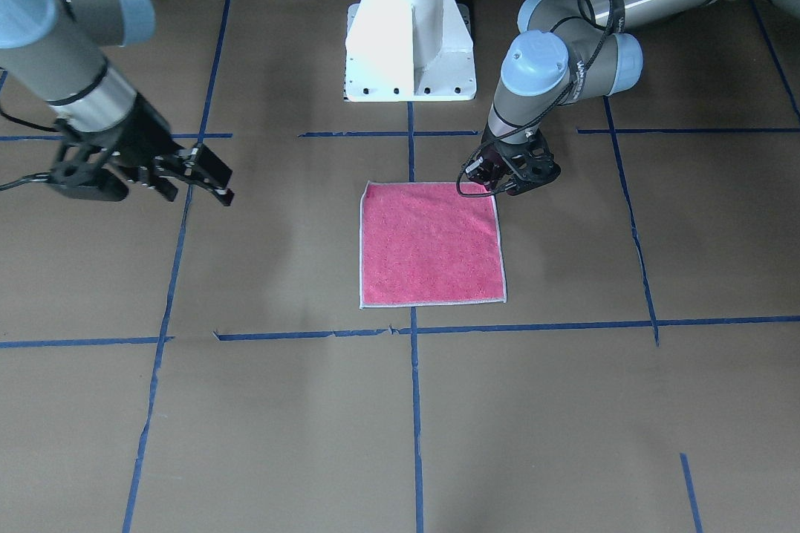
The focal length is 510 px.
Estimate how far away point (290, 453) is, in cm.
75.4
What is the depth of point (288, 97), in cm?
101.9
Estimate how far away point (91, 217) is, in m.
0.89
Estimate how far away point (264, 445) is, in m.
0.75
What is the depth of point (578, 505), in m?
0.74
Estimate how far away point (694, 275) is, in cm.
89.3
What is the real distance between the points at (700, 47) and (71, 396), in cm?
136.0
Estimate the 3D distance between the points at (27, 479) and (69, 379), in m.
0.14
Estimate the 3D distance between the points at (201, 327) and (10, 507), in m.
0.33
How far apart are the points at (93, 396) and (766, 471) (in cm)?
102.1
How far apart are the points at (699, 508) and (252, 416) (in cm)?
67.1
